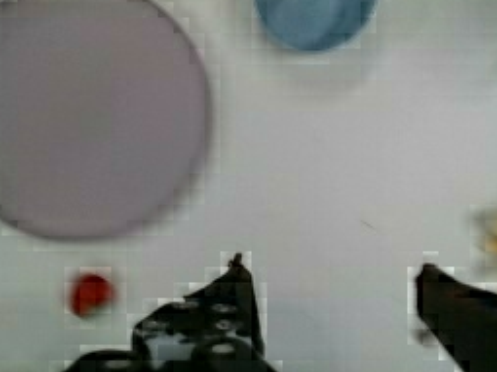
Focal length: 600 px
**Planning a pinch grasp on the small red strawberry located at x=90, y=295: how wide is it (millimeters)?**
38 mm

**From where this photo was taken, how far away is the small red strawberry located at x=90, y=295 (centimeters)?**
53.5 cm

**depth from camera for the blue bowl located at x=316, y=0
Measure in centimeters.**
53.7 cm

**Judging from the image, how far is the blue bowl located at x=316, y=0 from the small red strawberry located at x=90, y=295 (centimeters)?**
33.1 cm

